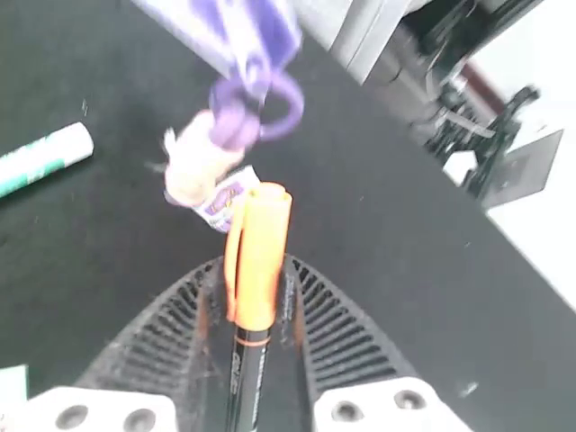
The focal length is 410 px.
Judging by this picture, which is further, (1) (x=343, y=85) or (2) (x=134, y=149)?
(1) (x=343, y=85)

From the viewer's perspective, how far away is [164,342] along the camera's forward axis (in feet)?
0.291

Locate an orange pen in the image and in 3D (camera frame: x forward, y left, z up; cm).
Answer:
[256, 270], at (11.8, 0.8, -1.7)

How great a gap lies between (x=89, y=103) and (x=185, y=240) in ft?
0.419

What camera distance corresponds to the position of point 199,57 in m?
0.366

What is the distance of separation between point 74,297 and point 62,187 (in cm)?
7.7

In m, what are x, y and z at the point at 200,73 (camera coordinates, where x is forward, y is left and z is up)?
(0.360, 0.073, 0.122)

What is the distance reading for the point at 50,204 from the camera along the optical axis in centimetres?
28.2

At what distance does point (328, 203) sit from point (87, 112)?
0.210 m

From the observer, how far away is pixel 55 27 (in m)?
0.321

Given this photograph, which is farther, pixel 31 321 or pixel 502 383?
pixel 502 383

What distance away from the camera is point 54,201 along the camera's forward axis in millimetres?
284

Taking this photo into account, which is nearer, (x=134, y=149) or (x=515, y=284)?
(x=134, y=149)

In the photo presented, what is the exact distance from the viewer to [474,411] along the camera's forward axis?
1.173 feet

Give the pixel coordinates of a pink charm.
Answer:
[201,167]

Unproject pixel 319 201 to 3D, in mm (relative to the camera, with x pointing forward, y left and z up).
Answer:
(366, -32, 10)

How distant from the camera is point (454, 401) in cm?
35.3

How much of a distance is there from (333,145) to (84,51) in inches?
8.90

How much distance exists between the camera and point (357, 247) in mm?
366
